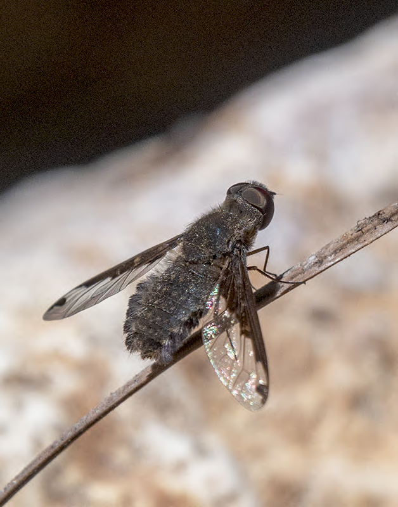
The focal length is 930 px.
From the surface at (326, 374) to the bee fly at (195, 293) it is 0.5 inches.
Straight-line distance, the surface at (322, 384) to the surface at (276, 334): 0.2 inches.
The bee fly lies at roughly 2.0 inches from the camera.
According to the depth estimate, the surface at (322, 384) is 2.3 inches from the camera.
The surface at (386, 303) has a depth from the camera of 2.4 inches.
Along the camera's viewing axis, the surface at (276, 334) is 2.4 inches out.
